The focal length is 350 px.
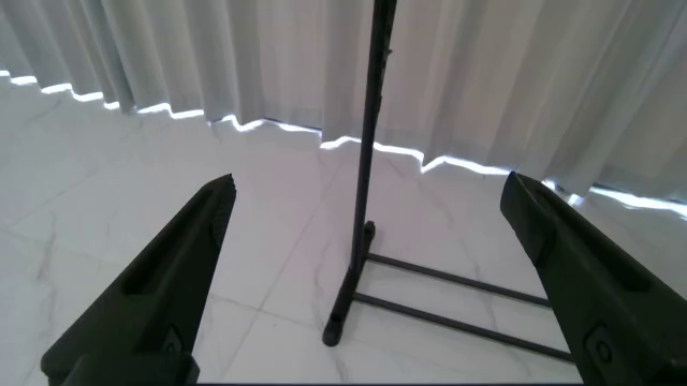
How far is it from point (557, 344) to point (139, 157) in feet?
4.76

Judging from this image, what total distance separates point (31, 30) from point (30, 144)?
23.37 inches

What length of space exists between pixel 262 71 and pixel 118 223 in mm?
777

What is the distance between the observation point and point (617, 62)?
40.35 inches

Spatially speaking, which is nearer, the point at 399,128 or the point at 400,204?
the point at 400,204

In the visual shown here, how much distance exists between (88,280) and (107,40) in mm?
1056

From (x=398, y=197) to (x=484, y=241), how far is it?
0.31m

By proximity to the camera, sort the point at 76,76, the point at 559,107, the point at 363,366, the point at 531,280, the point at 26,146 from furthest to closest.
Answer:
the point at 76,76
the point at 26,146
the point at 559,107
the point at 531,280
the point at 363,366

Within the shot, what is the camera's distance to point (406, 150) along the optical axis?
1.41 meters

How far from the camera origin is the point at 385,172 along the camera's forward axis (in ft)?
4.35

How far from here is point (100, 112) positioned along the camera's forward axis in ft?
5.03

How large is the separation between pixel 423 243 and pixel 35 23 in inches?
73.36

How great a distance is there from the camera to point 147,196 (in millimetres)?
1139

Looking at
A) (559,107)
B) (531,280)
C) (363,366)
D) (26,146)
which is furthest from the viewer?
(26,146)

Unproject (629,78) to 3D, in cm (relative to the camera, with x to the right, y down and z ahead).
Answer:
(85.6, -34.5, 103.5)

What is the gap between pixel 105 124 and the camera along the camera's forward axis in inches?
57.43

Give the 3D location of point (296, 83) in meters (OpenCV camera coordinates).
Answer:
(-0.184, -0.442, 1.387)

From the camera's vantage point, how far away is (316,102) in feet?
4.61

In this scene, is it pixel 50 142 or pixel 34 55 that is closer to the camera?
pixel 50 142

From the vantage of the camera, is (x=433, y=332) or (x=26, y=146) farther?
(x=26, y=146)

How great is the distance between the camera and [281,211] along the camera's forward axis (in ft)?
3.70

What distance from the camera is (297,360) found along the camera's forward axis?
0.76 m

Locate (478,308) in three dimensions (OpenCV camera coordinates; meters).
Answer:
(0.348, 0.295, 0.895)
